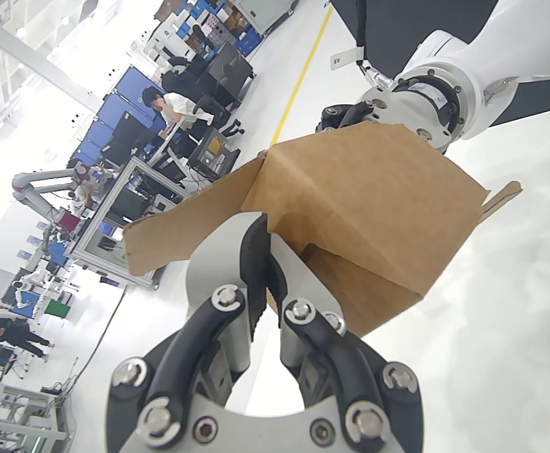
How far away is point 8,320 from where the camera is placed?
189.59 inches

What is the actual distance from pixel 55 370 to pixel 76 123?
5.888 metres

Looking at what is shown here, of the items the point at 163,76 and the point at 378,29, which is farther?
the point at 163,76

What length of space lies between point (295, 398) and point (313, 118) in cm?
235.1

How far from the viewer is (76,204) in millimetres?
3309

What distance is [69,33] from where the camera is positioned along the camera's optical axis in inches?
247.90

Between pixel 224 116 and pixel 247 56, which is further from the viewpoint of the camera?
pixel 247 56

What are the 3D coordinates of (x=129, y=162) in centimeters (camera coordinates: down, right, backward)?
(-69.7, -156.4, -289.2)

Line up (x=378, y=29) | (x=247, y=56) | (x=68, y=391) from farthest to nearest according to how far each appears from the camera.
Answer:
(x=247, y=56)
(x=68, y=391)
(x=378, y=29)

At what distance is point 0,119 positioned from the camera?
6.065m

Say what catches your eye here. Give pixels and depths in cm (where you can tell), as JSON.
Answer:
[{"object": "counter", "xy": [537, 306], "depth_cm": 33.2}, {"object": "carton", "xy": [364, 191]}]

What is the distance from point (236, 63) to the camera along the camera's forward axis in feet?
14.141

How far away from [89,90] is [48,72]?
0.850 meters

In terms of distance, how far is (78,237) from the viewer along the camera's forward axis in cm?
260.5

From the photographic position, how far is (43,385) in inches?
171.99

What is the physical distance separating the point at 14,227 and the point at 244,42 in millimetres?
7140

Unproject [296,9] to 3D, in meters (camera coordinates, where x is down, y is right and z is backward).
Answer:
(-4.004, 0.399, -5.086)

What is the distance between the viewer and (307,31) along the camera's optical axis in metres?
3.878
